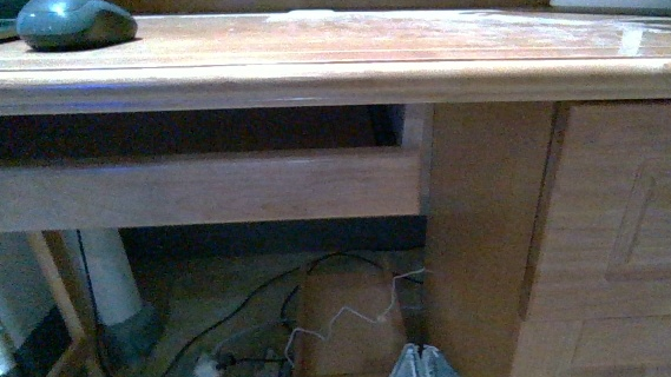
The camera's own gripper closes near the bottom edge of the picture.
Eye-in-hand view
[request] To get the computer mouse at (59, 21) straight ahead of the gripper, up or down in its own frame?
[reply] Move the gripper up.
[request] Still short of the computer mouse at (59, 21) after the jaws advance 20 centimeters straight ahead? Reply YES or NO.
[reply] YES
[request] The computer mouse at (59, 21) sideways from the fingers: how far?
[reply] Something like 25.2 centimeters left.
